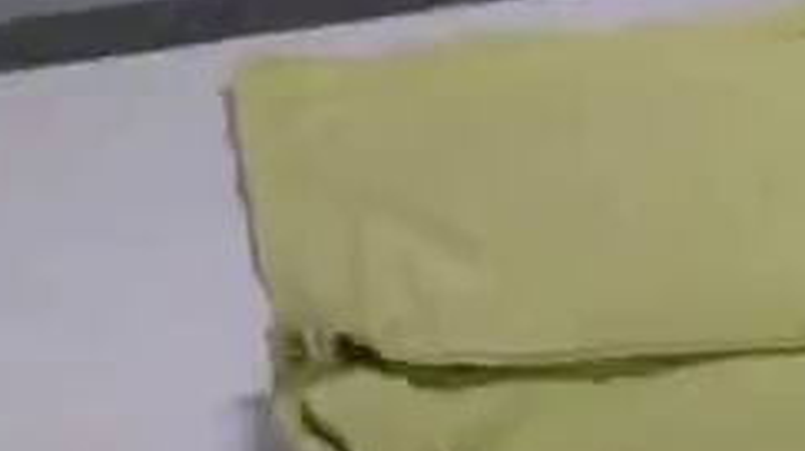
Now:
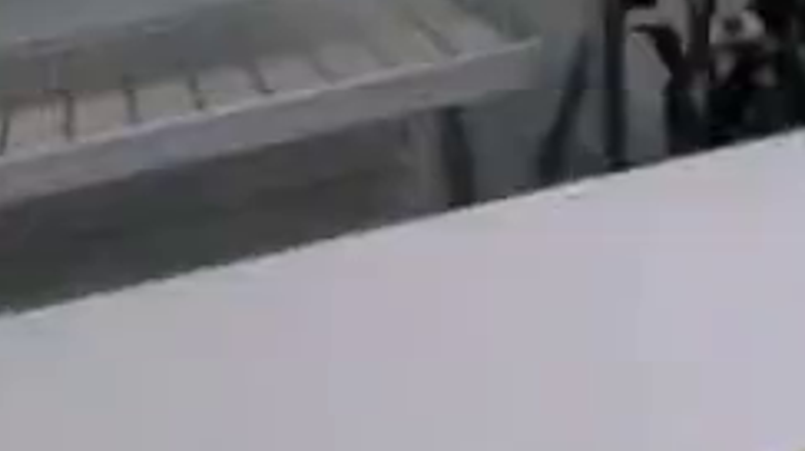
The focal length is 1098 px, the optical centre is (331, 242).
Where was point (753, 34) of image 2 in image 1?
out of view
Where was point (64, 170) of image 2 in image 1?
out of view
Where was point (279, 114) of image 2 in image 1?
out of view
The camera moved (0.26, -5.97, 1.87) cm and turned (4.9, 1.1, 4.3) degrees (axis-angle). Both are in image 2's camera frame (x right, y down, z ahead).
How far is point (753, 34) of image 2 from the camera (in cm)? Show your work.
In image 1: out of view, so can't triangulate
Depth by eye ~ 106.5 cm
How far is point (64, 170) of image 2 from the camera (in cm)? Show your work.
In image 1: out of view, so can't triangulate
Depth by eye ~ 90.5 cm
